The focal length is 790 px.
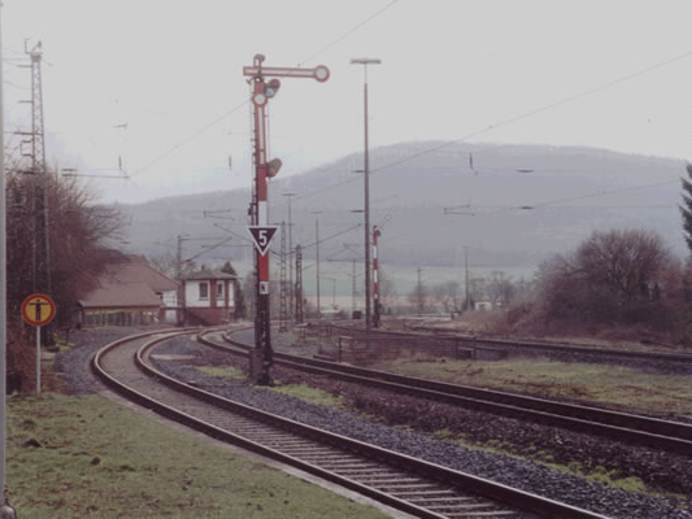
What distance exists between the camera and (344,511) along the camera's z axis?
921cm

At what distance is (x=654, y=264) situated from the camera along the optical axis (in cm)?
4310

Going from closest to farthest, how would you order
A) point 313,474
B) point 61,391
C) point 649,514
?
point 649,514 < point 313,474 < point 61,391

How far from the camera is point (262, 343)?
76.3 feet

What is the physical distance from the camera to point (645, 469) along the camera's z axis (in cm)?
1166

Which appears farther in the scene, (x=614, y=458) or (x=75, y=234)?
(x=75, y=234)

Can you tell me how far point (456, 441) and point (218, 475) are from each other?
549 centimetres

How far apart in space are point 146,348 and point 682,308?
25.4 metres

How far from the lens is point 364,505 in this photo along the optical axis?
9.62 m

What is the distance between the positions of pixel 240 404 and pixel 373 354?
44.2ft

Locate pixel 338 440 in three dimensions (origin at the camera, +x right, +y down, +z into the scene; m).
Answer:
(-0.13, 3.11, 13.64)

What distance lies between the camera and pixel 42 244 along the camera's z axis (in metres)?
34.8

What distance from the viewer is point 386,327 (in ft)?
173

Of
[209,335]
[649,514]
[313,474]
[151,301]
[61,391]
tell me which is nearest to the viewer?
[649,514]

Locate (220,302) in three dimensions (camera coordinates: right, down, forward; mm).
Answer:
(-11260, 3889, 70863)

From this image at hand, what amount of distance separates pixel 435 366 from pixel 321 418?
11418mm

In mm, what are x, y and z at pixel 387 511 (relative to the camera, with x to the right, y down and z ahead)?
(488, 2973, 9370)

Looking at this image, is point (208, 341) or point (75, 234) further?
point (75, 234)

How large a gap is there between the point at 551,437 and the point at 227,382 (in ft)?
39.7

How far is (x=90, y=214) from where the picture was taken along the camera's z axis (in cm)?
5576

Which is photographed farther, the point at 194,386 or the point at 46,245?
the point at 46,245

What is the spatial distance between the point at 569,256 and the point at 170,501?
43033 mm

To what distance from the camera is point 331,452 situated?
13.3m
